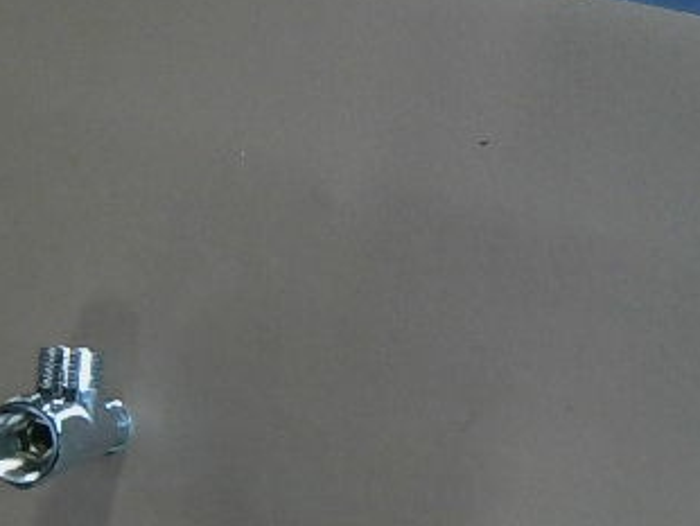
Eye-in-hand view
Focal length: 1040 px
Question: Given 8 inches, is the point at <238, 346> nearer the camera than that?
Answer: no

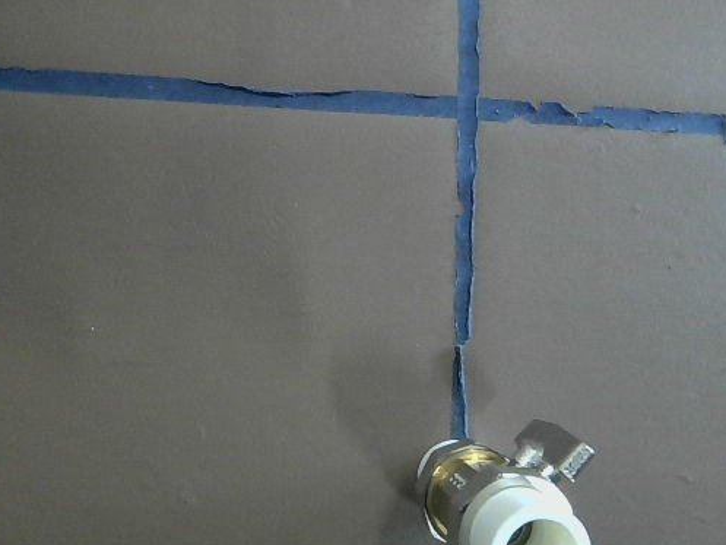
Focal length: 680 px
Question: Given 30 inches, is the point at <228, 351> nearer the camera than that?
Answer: yes

